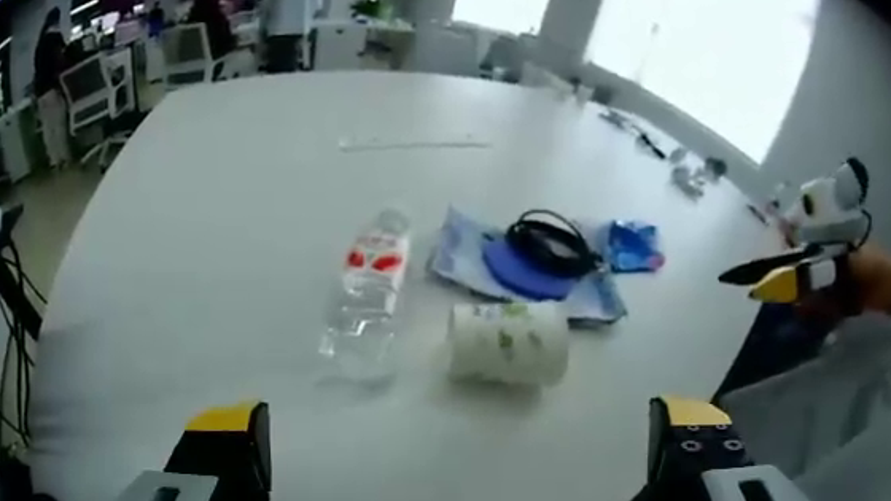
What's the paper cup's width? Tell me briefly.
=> It's about 5.8 centimetres across.
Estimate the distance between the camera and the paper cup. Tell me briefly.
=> It's about 22.8 centimetres away.
